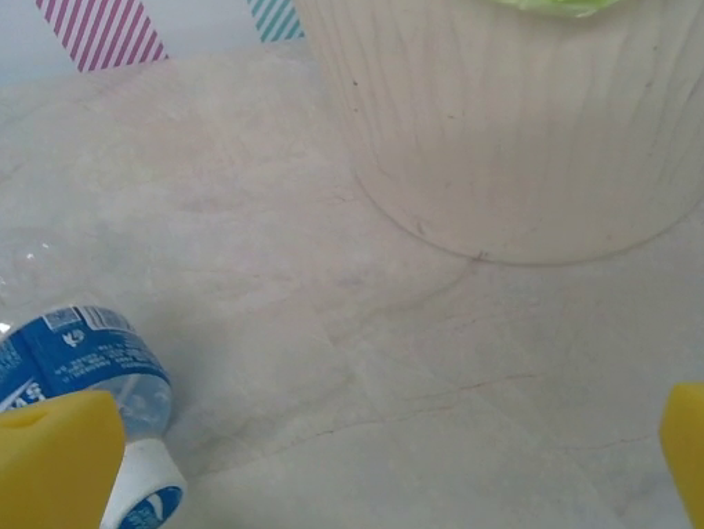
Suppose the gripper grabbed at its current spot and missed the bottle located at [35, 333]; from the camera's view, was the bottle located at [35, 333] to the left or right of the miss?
Left.
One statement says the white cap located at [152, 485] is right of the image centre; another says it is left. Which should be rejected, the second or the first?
The first.
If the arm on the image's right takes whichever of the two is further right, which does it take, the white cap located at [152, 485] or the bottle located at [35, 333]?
The white cap.
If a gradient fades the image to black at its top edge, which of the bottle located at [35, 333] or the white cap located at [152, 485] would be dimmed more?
The bottle.
